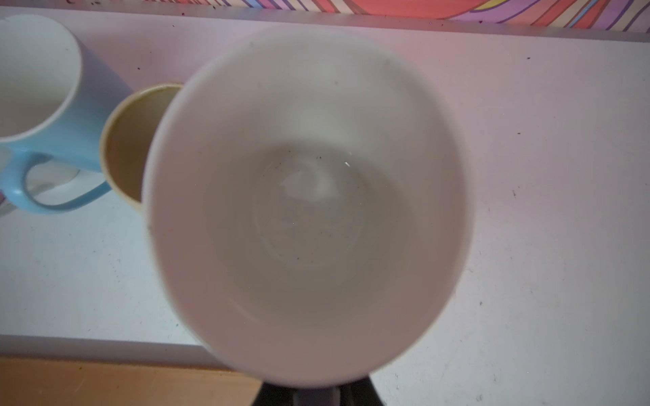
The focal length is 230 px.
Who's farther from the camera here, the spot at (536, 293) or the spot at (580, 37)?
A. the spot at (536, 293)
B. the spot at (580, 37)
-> B.
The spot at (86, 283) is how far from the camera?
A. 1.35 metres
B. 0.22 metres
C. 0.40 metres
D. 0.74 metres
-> B.
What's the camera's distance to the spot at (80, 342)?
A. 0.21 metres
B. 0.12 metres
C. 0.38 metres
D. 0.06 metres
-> A.
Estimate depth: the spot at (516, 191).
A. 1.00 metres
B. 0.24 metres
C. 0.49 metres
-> B.
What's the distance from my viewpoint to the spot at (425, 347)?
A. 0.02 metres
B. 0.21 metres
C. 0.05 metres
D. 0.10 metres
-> B.
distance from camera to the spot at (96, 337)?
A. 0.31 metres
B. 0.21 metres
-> B.
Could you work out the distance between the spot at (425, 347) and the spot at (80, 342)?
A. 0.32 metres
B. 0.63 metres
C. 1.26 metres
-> A.
